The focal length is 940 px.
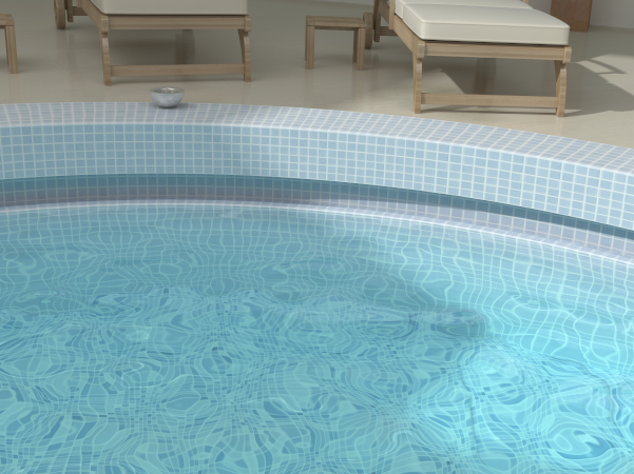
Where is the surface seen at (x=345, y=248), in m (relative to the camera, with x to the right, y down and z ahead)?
(0.10, 0.04, 3.39)

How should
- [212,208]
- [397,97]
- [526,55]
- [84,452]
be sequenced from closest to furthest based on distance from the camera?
[84,452] < [212,208] < [526,55] < [397,97]

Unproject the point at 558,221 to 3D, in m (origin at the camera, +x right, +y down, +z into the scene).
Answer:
(0.93, -0.06, 3.52)

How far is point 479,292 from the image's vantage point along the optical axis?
10.0 ft

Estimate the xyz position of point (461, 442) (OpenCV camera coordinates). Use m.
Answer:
(0.35, 0.49, 2.22)

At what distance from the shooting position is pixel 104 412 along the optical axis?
7.67ft

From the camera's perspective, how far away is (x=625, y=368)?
2583 mm

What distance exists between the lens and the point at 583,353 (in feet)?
8.73

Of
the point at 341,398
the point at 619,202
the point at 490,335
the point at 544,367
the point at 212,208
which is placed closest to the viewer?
the point at 341,398

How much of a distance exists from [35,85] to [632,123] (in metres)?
2.82

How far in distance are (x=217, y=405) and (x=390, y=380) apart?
0.46m

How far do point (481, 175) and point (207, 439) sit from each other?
5.59ft

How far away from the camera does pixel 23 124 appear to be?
356 centimetres

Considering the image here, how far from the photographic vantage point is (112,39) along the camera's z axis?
5.86 m

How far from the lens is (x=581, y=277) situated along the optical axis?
3.19 meters

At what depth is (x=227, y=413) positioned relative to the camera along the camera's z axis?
2.34 meters

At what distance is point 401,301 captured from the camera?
2.97 meters

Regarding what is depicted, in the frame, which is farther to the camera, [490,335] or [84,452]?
[490,335]

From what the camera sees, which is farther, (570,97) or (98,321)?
(570,97)

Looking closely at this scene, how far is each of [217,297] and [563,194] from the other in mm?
1324

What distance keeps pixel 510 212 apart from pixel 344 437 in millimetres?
1635

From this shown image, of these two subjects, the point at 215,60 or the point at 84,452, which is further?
the point at 215,60

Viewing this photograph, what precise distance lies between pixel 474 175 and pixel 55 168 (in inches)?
62.5
